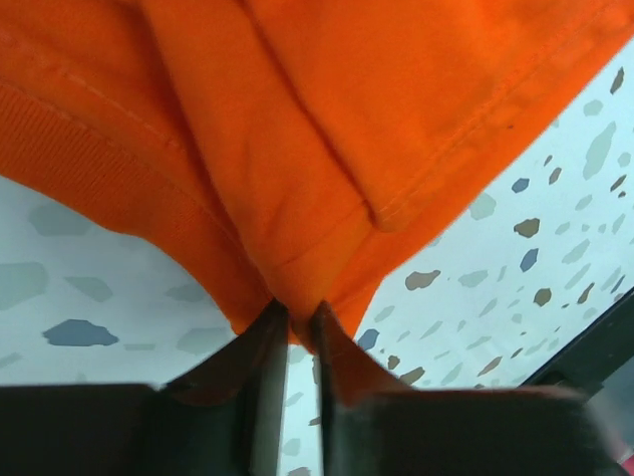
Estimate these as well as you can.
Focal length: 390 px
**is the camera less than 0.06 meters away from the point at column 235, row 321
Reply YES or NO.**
NO

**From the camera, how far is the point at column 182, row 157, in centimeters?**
Estimated at 11.8 centimeters.

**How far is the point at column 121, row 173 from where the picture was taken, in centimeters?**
Its depth is about 11.2 centimeters.

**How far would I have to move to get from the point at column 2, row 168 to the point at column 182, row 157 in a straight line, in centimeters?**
Roughly 4.4 centimeters.

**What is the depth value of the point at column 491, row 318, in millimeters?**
Around 230 millimeters.

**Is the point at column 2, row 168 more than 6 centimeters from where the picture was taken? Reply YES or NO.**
YES

